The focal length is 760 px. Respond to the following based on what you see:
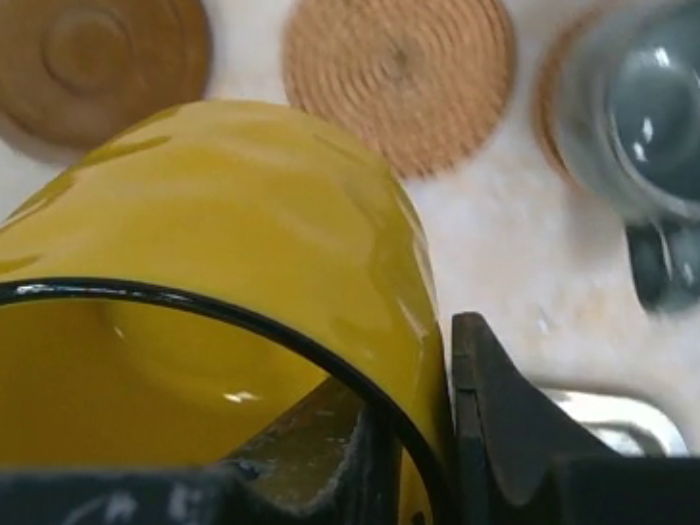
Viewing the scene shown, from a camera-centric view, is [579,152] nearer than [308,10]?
Yes

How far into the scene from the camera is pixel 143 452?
0.16 meters

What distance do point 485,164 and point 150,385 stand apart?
0.22 m

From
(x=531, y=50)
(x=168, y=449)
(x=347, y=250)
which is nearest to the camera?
(x=347, y=250)

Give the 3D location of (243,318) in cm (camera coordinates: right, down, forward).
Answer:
(-1.3, 0.7, 9.4)

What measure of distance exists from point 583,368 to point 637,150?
0.11 meters

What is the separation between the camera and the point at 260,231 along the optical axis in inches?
4.28

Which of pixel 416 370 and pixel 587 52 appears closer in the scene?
pixel 416 370

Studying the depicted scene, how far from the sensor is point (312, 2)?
0.34 m

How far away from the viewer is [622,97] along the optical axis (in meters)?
0.33

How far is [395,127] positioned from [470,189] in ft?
0.15

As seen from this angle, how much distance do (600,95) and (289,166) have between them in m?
0.16

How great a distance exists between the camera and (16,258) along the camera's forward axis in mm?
100

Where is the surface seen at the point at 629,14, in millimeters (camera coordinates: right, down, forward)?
(103, -91, 262)

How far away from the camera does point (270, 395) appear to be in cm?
17.1

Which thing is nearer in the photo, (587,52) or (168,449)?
(168,449)

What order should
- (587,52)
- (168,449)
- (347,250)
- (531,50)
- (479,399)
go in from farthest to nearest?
(531,50) > (587,52) > (168,449) > (347,250) > (479,399)

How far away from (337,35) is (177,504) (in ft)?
1.07

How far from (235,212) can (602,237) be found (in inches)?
10.86

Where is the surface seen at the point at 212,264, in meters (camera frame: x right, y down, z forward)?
(-0.017, 0.000, 0.099)

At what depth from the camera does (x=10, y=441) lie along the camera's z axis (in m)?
0.14

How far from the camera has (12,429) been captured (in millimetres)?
143

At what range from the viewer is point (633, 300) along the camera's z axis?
0.35 metres
